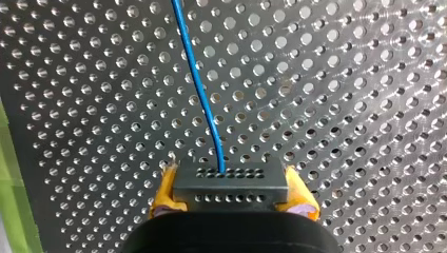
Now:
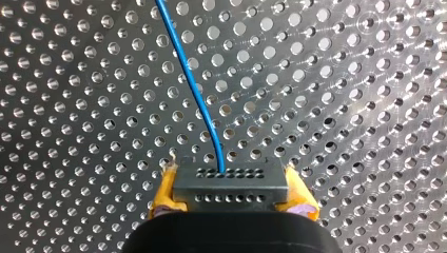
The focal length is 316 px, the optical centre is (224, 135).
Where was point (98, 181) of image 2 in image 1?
[123, 177]
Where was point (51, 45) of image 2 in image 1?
[86, 55]
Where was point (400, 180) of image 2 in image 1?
[398, 185]
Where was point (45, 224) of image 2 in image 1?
[73, 214]
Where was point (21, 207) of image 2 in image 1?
[52, 198]
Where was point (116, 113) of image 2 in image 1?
[142, 117]
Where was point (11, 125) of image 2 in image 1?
[47, 125]
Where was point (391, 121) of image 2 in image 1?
[392, 132]
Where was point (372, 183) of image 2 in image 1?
[373, 187]
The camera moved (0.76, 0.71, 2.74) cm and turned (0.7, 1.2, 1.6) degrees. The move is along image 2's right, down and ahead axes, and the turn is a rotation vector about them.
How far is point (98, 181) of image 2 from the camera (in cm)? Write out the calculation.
In image 1: (123, 177)
Lens distortion: small
Without the rotation = (123, 177) rotated by (-0.7, -1.2, -1.6) degrees = (117, 184)
Shift in x = 117 − 98 = 19 px
Pixels from centre = 117 − 224 = -107 px
Depth = (focal length × move right − pixels from centre × move ahead) / shift = (316 × 0.76 − (-107) × 2.74) / 19 = (240.16 − (-293.18)) / 19 = 533.34 / 19 = 28.1 cm
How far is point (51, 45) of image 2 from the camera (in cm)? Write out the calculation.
In image 1: (86, 55)
Lens distortion: small
Without the rotation = (86, 55) rotated by (-0.7, -1.2, -1.6) degrees = (76, 62)
Shift in x = 76 − 51 = 25 px
Pixels from centre = 76 − 224 = -148 px
Depth = (focal length × move right − pixels from centre × move ahead) / shift = (316 × 0.76 − (-148) × 2.74) / 25 = (240.16 − (-405.52)) / 25 = 645.68 / 25 = 25.8 cm
